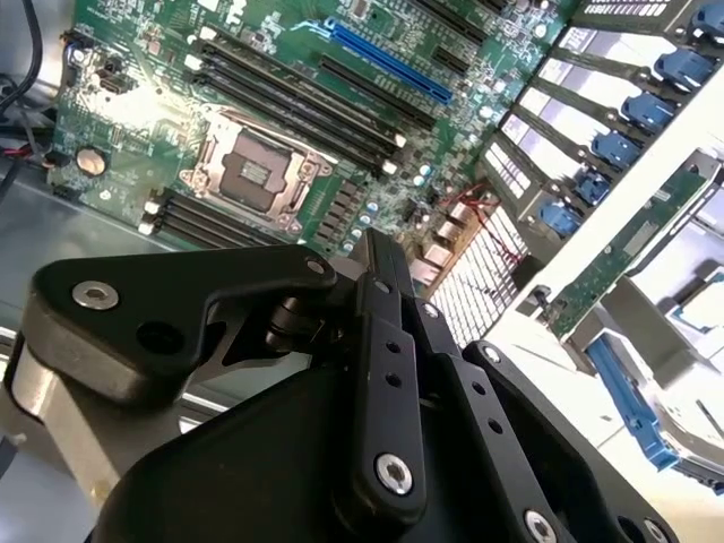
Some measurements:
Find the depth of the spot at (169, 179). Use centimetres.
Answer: about 34.5 centimetres
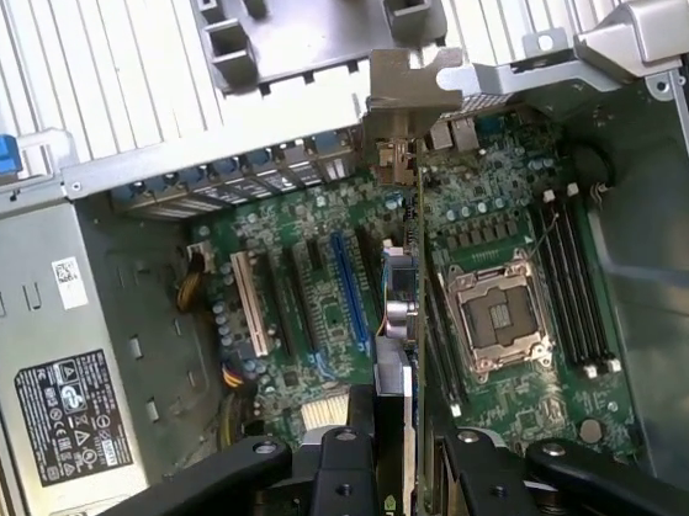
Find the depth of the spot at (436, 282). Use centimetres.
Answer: about 39.7 centimetres
